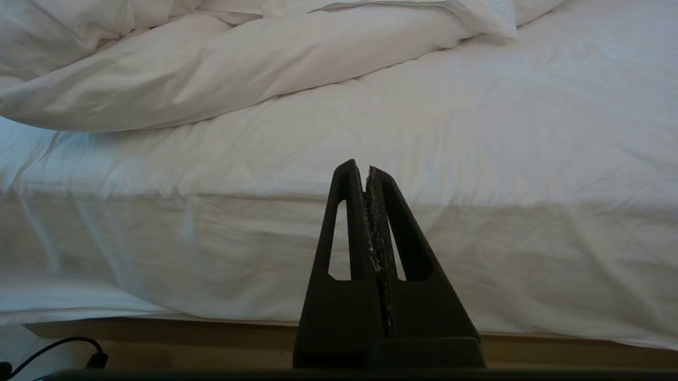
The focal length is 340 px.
Tell me how far into the scene point (561, 55) sits, measured from the camera. In meters, please. No need to be exact. -> Point (561, 55) sits about 0.54m away.
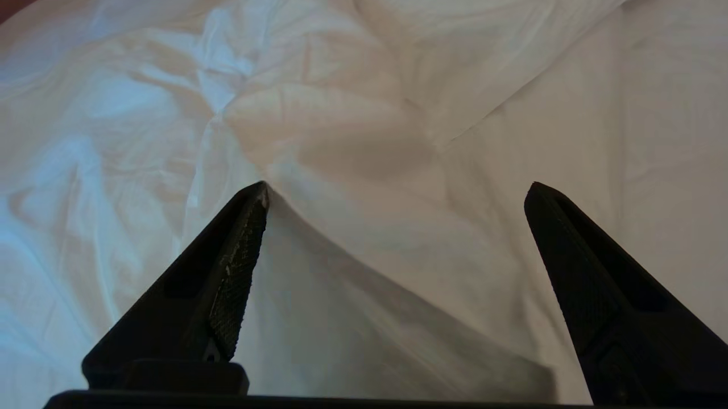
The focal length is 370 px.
Tell me how far into the scene point (132, 251) sits, measured from the camera. In meters, please. No need to be exact. -> Point (132, 251) sits about 0.36m away.
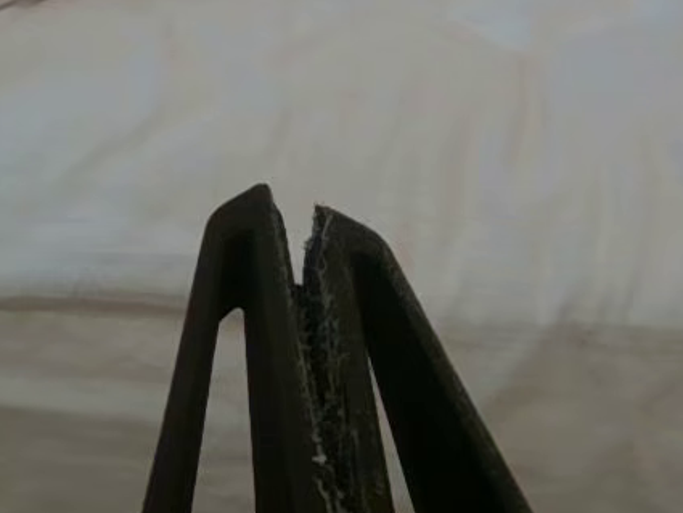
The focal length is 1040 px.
Tell me how far into the scene point (574, 378) sits, measured from the camera. In meters, please. No need to be exact. -> Point (574, 378) sits about 0.38m away.
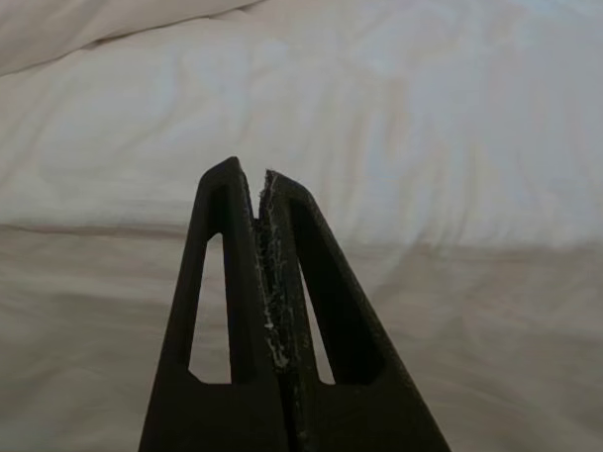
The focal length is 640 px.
Tell me how far into the scene point (384, 113) sits, measured from the camera. In meters, please. No need to be exact. -> Point (384, 113) sits about 0.41m away.
